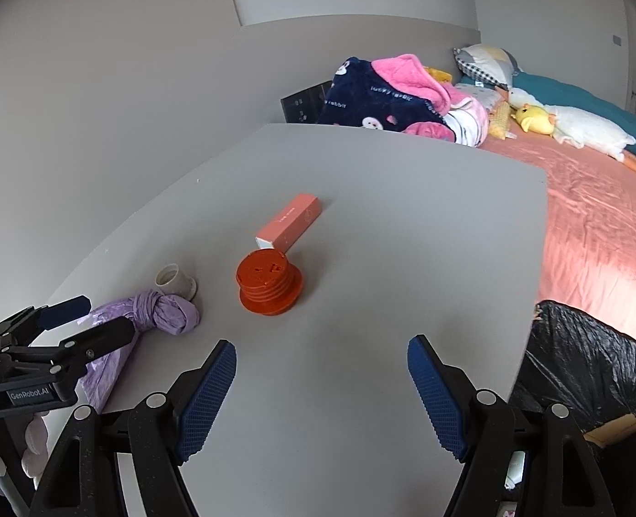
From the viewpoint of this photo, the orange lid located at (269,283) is 16.7 cm away.
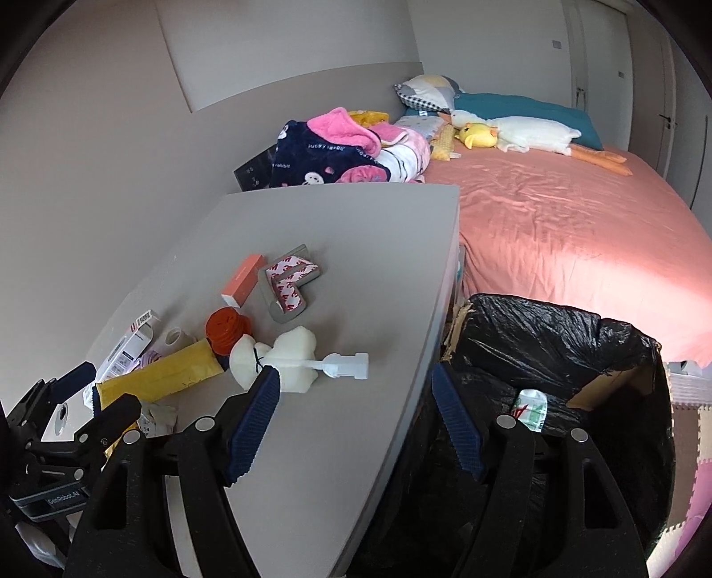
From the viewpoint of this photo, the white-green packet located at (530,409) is 35.4 cm away.
